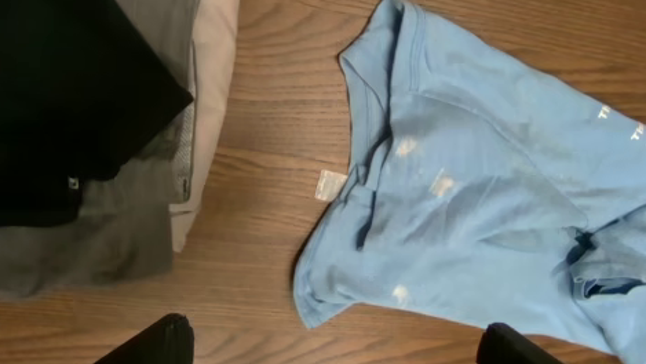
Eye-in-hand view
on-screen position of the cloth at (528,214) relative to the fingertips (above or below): above
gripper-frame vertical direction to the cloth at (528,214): down
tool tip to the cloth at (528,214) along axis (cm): 28
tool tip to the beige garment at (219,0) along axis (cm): 28
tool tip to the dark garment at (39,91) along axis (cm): 17
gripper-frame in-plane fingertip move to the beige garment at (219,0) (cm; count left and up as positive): (+9, +5)
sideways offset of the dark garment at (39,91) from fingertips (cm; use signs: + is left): +17
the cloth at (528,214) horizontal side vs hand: right
